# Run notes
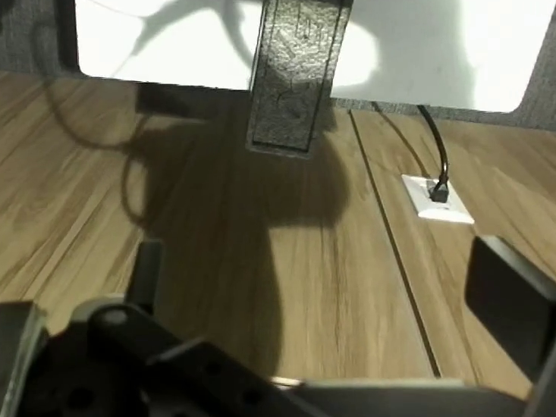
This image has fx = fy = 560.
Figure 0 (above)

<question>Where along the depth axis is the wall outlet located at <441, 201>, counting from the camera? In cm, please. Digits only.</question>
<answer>94.3</answer>
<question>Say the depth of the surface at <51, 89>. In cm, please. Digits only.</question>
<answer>127.5</answer>
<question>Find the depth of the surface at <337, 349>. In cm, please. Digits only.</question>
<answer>61.7</answer>
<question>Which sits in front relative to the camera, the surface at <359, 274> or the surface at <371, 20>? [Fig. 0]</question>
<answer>surface at <371, 20></answer>
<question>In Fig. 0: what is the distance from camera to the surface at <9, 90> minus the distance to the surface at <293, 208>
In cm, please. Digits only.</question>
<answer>35.6</answer>
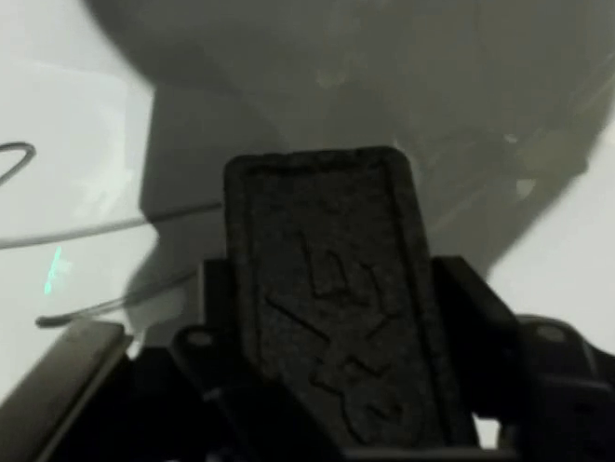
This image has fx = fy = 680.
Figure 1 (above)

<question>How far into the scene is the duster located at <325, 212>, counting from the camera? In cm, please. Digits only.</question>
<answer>17.0</answer>
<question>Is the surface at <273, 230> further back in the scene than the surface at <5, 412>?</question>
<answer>yep</answer>
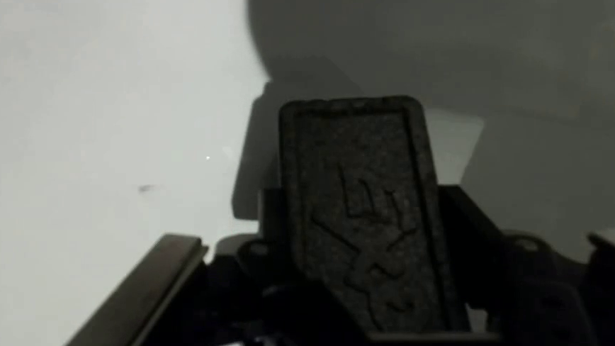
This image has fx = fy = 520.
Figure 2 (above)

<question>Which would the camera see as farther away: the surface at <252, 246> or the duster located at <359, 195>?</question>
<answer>duster located at <359, 195></answer>
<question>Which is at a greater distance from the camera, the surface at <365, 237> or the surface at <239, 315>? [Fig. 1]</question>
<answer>surface at <365, 237></answer>
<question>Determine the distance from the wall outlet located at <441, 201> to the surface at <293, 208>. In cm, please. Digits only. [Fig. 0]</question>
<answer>25.0</answer>
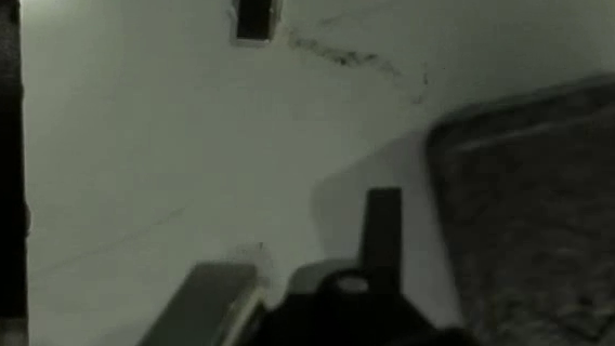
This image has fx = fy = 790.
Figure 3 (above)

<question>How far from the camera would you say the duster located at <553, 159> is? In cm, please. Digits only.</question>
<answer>20.1</answer>
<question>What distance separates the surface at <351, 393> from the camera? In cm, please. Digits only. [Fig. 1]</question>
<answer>14.7</answer>
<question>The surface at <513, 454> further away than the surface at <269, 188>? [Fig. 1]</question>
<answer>nope</answer>
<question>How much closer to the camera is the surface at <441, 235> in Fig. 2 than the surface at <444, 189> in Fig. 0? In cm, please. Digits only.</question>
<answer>78.2</answer>
